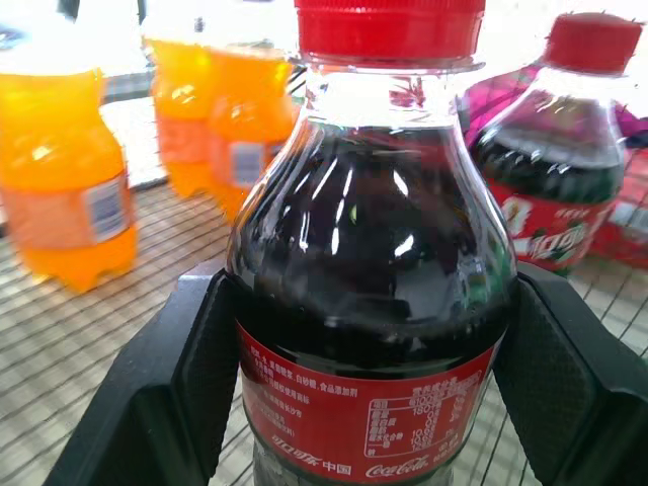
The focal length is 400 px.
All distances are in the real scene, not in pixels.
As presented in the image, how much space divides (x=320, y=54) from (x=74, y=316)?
0.695 ft

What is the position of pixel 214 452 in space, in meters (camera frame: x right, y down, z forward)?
(-0.019, 0.038, 0.072)

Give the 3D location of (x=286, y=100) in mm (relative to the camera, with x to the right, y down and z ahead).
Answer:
(-23, -97, 279)

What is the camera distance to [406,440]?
2.78 inches

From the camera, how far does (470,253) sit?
69 mm

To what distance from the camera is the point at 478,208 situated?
2.88 inches

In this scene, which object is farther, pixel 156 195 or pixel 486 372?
pixel 156 195

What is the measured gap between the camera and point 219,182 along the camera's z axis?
0.931ft

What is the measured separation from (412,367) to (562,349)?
0.080 ft

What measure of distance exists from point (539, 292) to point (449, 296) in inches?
0.85

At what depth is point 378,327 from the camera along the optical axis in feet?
0.20

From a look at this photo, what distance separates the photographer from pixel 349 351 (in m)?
0.06

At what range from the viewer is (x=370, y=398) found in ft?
0.21

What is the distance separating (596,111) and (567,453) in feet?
0.45

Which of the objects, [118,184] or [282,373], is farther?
[118,184]

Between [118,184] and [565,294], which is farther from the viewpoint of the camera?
[118,184]

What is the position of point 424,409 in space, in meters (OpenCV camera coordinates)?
(0.018, 0.029, 0.068)

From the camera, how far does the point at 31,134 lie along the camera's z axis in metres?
0.18

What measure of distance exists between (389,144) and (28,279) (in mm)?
251

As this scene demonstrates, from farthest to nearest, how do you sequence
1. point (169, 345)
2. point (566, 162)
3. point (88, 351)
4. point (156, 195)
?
point (156, 195) > point (88, 351) > point (566, 162) > point (169, 345)

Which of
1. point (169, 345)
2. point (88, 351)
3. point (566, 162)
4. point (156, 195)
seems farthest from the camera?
point (156, 195)

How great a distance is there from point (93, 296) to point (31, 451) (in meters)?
0.09

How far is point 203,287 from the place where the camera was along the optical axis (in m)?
0.08
